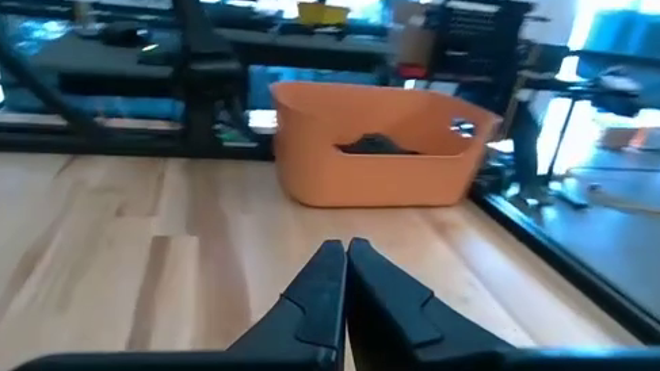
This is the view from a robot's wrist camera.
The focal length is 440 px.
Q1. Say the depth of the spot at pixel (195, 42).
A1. Somewhere near 57 cm.

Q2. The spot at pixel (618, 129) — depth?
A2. The camera is 421 cm from the spot at pixel (618, 129).

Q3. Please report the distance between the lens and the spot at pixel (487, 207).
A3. The depth is 59 cm.

